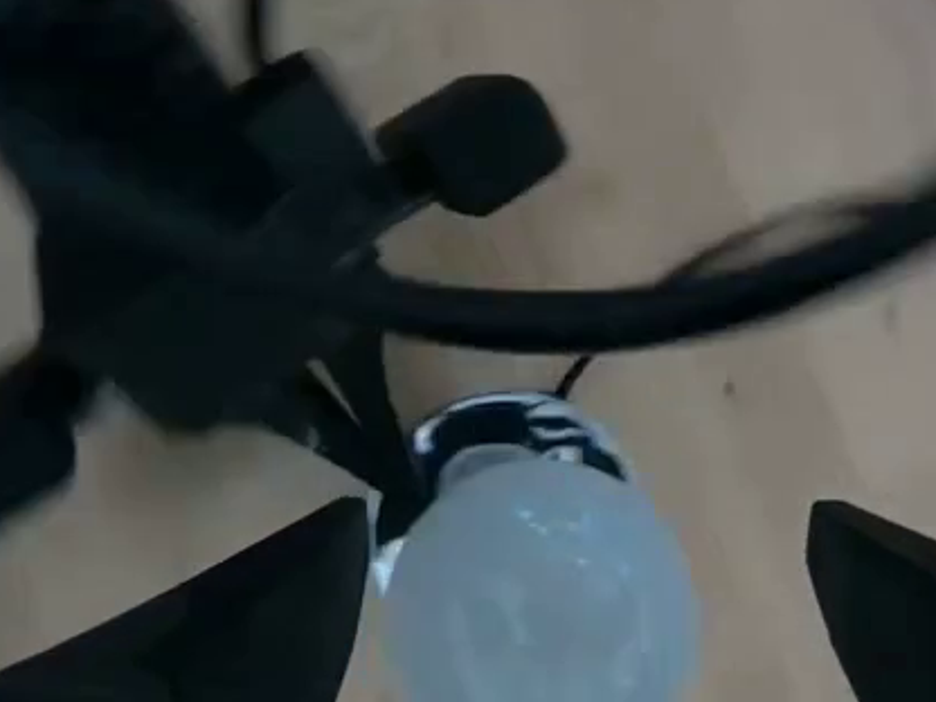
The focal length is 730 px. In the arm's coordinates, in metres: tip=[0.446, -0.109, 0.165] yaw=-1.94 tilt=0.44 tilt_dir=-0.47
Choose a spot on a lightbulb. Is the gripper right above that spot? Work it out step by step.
Lightbulb: at (545, 606)
Where the gripper would land: (575, 508)
Error right in the picture ~ -0.006 m
Error up in the picture ~ -0.016 m
Picture right, in the arm's axes = (cos(yaw), sin(yaw)) = (cos(-1.94), sin(-1.94)) = (-0.361, -0.933)
Picture up, in the arm's axes = (-sin(yaw), cos(yaw)) = (0.933, -0.361)
Move = error right * picture right + error up * picture up = -0.006 * (-0.361, -0.933) + (-0.016) * (0.933, -0.361) = (-0.013, 0.011) m
Goal = tip + move = (0.446, -0.109) + (-0.013, 0.011) = (0.433, -0.098) m
Distance to move = sqrt((-0.013)**2 + 0.011**2) = 0.017 m
Lined up (within 0.02 m)? 0.017 < 0.02, so yes
